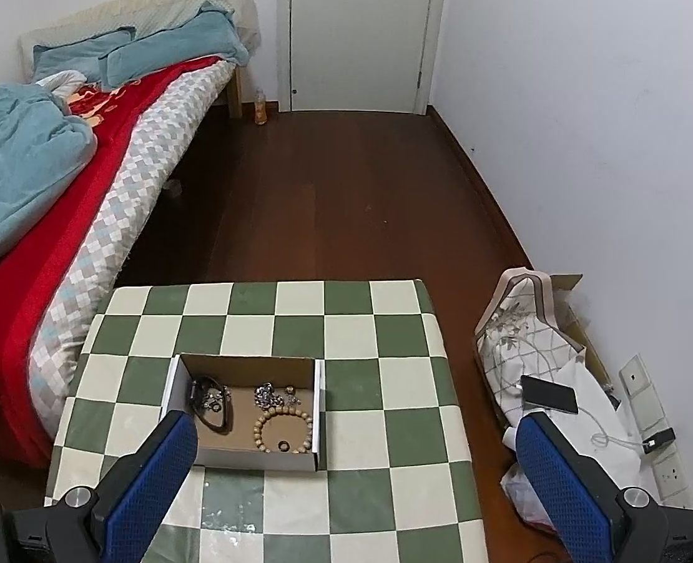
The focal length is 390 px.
> What's the camera's distance to the phone at x=549, y=394? Measure in cm.
74 cm
> What's nearer the camera in this picture, the shallow cardboard box at x=259, y=459 or the patterned bag at x=527, y=342?
The shallow cardboard box
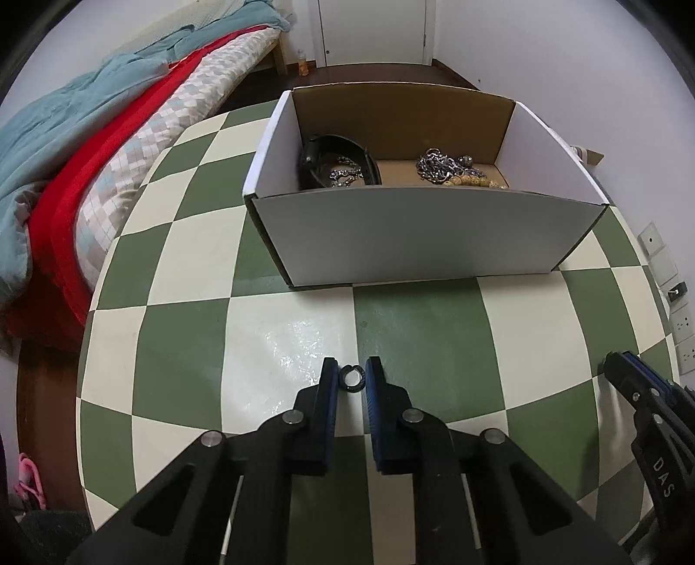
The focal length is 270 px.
> What's the camera's distance to the white cardboard box at x=413, y=235? Measure in cm.
11 cm
> What's nearer the camera in this picture, the spot at x=233, y=290 or the spot at x=508, y=330?
The spot at x=508, y=330
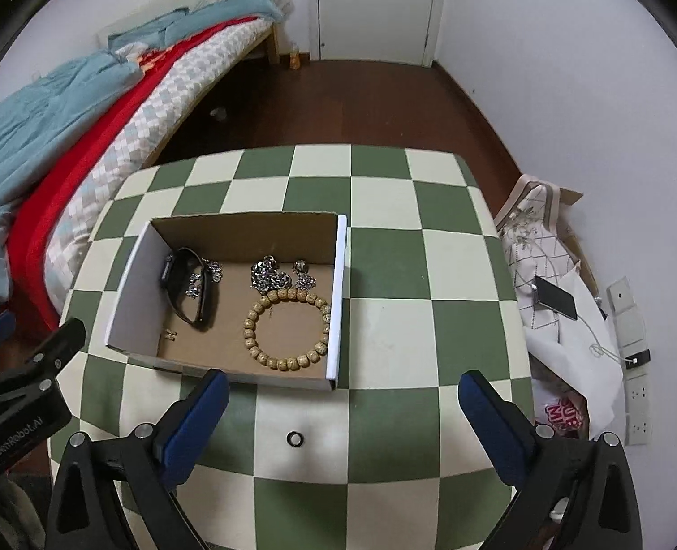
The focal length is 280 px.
> What's the camera's distance to the spot at x=427, y=383? Measure in cm.
21 cm
> What's nearer the camera in this picture, the open cardboard box at x=138, y=266 or the spot at x=362, y=113?
The open cardboard box at x=138, y=266
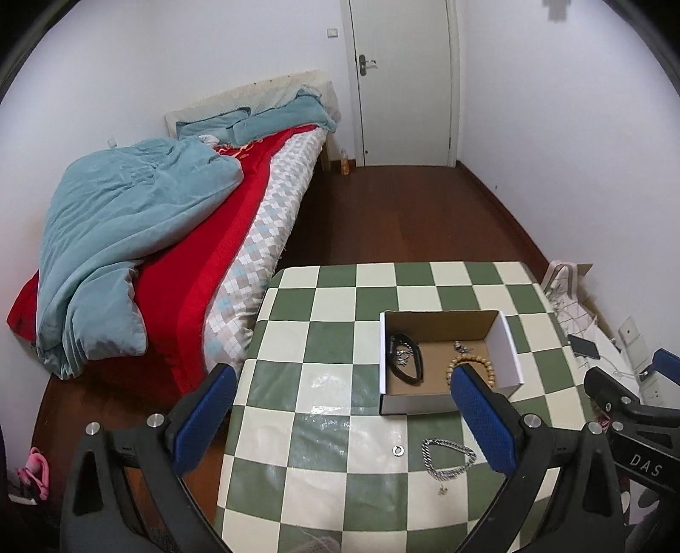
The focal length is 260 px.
> What's the camera's distance to the closed white door at x=404, y=85? Measure in cm.
158 cm
> What's nearer the camera in this picture, the spot at x=287, y=200 or the rumpled teal duvet at x=128, y=221?
The rumpled teal duvet at x=128, y=221
